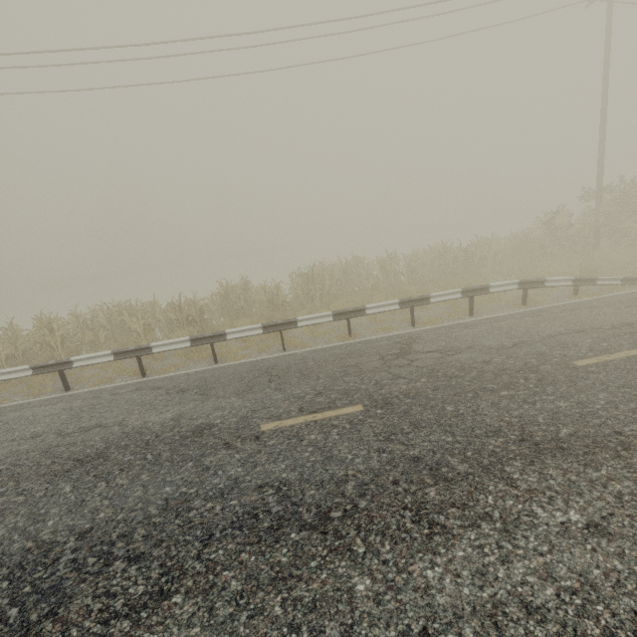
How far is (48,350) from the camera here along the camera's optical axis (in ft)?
36.0

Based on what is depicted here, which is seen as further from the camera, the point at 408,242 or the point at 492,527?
the point at 408,242

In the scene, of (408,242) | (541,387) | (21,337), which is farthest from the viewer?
(408,242)

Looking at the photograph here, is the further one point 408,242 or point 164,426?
point 408,242

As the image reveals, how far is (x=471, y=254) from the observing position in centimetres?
1628

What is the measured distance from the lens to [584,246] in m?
16.1

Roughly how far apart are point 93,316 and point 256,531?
14.1 meters

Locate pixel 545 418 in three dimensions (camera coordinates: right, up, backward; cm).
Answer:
(329, -145, -461)

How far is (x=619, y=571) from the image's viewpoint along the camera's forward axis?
107 inches

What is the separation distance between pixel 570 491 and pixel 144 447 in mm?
5934

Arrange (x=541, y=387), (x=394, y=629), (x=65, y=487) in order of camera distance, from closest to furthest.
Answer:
(x=394, y=629)
(x=65, y=487)
(x=541, y=387)

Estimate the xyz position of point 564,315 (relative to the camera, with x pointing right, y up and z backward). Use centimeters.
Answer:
(664, 9, -859)

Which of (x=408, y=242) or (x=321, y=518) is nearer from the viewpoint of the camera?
(x=321, y=518)

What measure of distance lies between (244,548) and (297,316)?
9.76 m

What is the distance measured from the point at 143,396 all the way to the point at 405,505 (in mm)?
6251

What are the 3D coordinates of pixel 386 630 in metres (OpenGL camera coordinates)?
(0.55, -2.51, -2.56)

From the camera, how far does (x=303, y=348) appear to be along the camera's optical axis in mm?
9438

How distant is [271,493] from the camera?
400 cm

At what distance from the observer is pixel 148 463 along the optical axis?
192 inches

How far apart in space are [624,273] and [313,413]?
14.3m

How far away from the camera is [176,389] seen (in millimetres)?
7449
